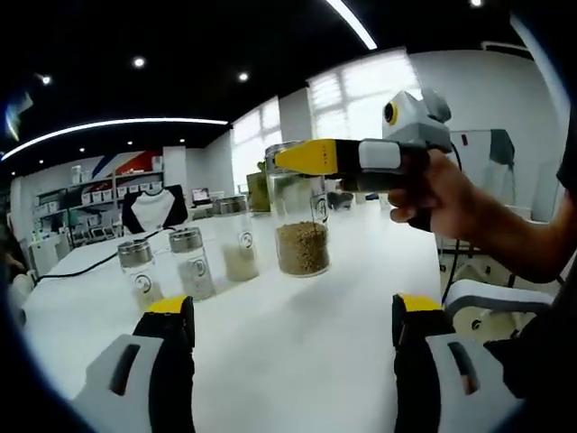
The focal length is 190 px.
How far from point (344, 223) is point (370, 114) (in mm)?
2155

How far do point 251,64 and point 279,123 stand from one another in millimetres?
1195

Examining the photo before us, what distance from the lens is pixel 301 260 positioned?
0.161 meters

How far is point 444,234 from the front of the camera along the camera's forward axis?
6.02 inches

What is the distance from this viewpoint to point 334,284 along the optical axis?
0.225 m

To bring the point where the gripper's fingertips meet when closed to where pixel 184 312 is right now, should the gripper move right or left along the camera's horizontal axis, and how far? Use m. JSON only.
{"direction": "left", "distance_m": 0.057}

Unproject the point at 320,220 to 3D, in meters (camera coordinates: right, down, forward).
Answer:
(0.023, 0.005, 0.164)

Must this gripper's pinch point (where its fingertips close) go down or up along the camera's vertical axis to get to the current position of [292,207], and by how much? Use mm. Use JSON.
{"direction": "up", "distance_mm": 56}

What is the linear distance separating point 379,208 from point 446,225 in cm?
71.8

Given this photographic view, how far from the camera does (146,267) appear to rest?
15.3 centimetres

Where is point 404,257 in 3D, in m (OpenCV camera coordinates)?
(0.180, 0.069, 0.267)

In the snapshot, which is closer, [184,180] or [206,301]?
[206,301]

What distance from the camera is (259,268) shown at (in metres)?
0.302

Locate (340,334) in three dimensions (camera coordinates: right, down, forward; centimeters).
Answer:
(3.9, 10.2, 13.6)

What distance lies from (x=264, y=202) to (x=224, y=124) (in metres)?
3.889

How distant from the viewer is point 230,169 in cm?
422.0

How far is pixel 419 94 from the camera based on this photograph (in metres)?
1.575

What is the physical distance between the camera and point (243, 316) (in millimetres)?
174

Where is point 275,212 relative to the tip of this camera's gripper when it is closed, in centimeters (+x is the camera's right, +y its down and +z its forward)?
(-1.4, -5.3, 4.3)

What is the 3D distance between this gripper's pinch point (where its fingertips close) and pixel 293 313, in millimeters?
71

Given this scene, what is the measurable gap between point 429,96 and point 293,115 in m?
3.097

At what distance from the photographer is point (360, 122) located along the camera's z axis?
86.22 inches

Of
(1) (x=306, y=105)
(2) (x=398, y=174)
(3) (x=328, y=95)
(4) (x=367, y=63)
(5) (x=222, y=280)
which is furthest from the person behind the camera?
(1) (x=306, y=105)

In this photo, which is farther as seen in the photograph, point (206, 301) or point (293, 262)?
point (206, 301)

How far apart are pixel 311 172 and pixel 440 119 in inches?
6.00

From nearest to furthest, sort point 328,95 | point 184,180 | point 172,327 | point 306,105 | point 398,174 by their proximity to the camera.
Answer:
point 172,327 < point 398,174 < point 328,95 < point 306,105 < point 184,180

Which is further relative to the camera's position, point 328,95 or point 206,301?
point 328,95
